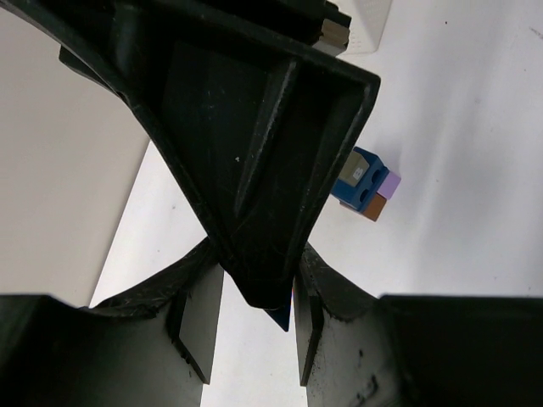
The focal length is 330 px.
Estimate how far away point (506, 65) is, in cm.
36.7
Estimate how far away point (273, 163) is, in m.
0.104
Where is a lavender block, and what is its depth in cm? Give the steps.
Location: (391, 182)
Edges: (383, 196), (395, 175)
Span in the image = sqrt((395 - 383)^2 + (196 - 175)^2) = 24 px
True span ≈ 2.9 cm
Distance = focal length * true span / span in the image = 330 * 2.9 / 24 = 39.9 cm
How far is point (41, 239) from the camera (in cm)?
57.5
